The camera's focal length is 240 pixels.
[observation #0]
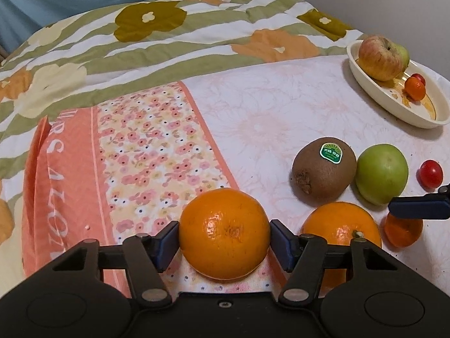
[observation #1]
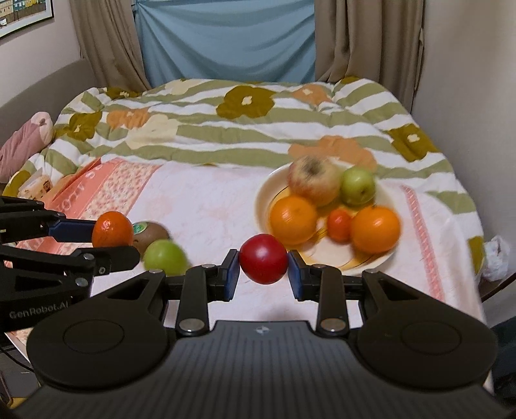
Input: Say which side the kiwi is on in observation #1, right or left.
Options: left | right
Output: left
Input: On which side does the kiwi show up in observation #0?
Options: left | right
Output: right
